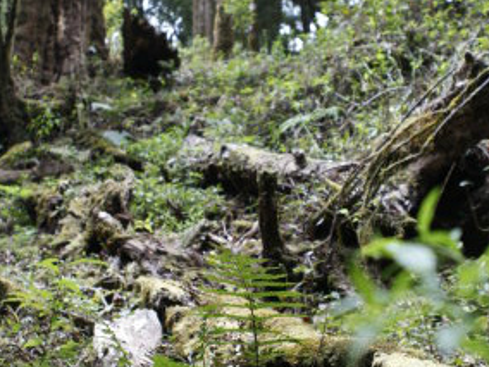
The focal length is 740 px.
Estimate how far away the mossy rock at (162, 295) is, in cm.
392.2
